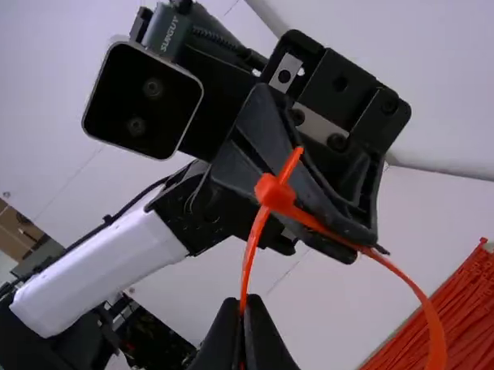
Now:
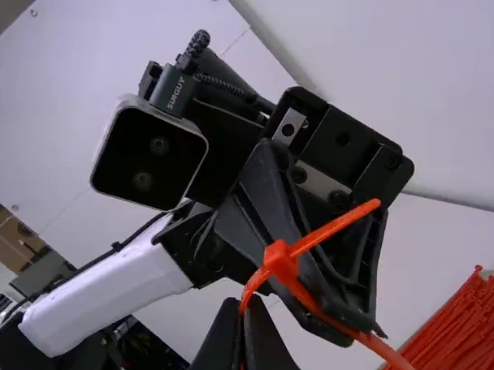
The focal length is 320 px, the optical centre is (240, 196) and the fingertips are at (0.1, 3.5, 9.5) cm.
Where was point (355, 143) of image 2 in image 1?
[352, 87]
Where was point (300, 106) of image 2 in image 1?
[296, 51]
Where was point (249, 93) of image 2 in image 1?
[243, 47]
